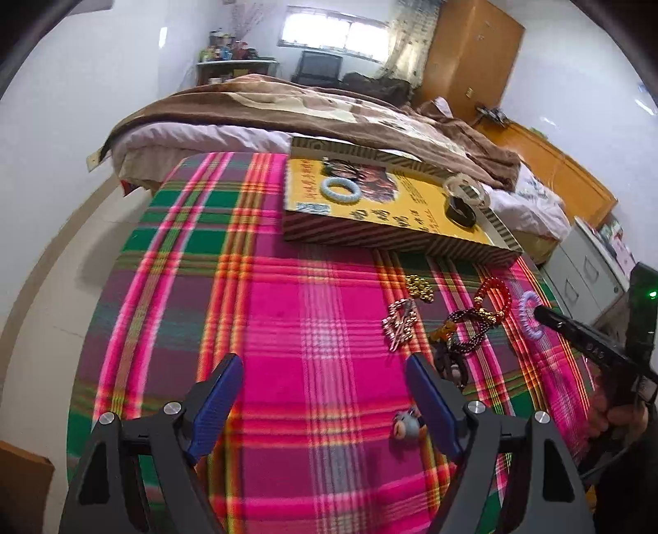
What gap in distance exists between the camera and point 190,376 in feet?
0.452

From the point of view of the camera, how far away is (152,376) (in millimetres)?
129

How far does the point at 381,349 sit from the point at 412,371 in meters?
0.077

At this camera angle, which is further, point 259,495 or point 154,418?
point 259,495

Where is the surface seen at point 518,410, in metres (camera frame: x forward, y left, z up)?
(0.161, -0.176, -0.113)

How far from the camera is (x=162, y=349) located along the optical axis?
143 millimetres

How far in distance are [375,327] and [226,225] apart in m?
0.172

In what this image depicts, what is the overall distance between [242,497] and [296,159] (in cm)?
41.5

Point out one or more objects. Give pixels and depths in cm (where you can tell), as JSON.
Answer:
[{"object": "silver clip", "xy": [401, 323], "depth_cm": 19.8}, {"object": "white bangle", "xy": [467, 187]}, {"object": "plaid cloth", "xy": [288, 312], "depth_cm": 18.6}, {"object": "pale blue bracelet", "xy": [339, 189]}, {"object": "small grey charm", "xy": [407, 425], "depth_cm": 12.8}]

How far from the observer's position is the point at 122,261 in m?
0.178

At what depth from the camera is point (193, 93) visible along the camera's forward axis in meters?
0.595

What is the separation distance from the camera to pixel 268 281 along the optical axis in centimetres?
20.1

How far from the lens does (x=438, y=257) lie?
271 mm

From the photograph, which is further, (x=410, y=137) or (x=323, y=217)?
(x=410, y=137)

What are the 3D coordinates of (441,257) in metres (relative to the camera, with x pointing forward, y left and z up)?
(0.272, -0.133, 0.035)

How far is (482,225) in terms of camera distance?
36.1 cm

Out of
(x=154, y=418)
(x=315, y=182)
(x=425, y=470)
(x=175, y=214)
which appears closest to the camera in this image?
(x=154, y=418)

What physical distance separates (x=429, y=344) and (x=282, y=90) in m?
1.304
